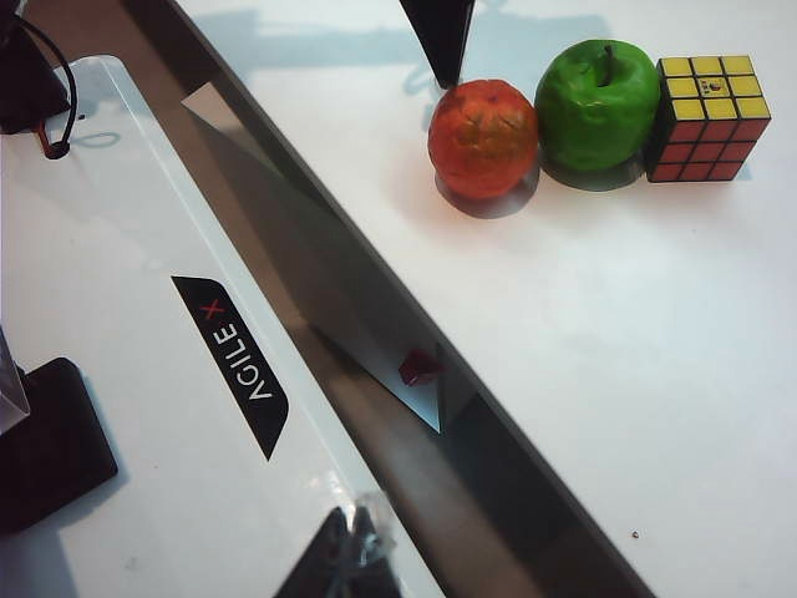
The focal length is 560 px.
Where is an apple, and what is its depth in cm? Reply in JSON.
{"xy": [595, 100], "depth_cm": 34.6}
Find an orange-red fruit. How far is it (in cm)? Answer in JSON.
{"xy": [482, 130], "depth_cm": 34.4}
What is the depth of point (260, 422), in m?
0.338
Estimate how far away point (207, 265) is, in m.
0.396
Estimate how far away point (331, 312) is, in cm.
97.6
